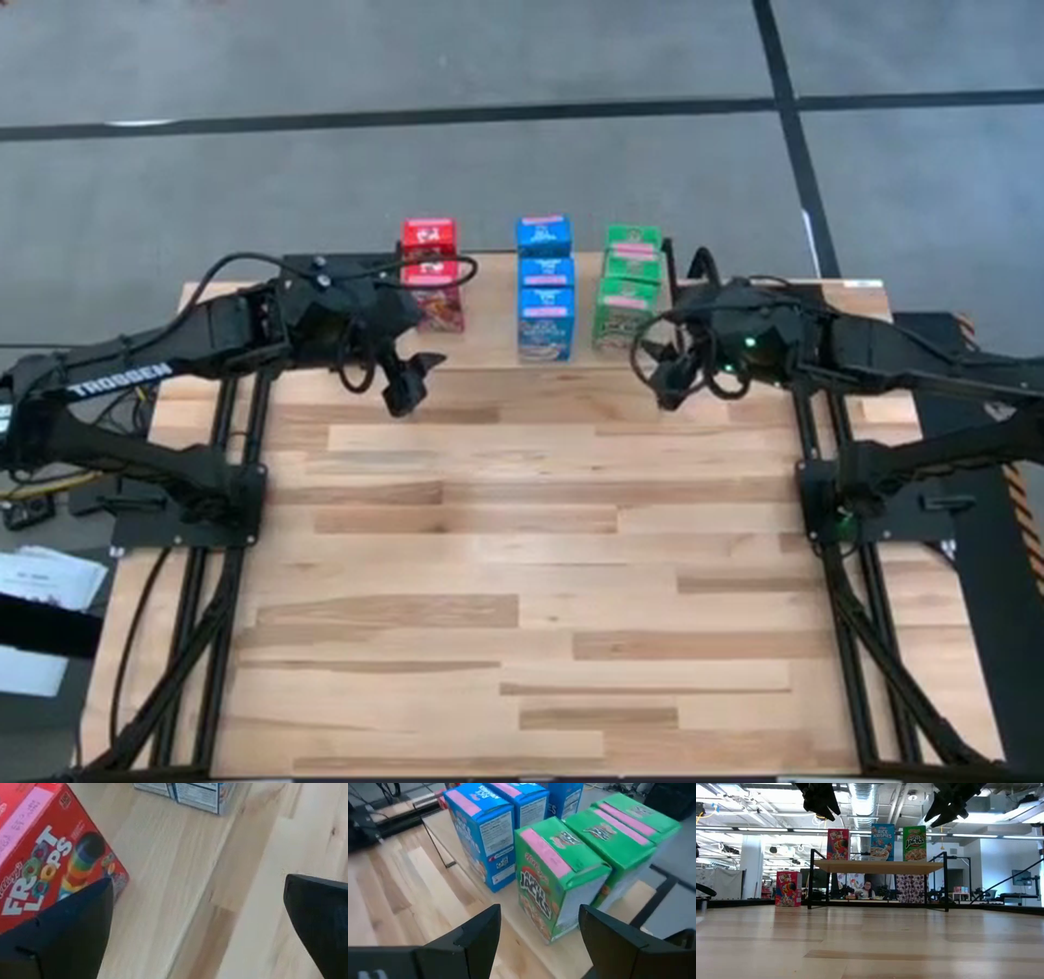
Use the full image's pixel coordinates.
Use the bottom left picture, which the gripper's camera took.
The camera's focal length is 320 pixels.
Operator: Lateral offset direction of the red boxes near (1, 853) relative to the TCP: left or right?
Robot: left
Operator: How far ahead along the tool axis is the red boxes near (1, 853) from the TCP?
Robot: roughly 2.6 cm
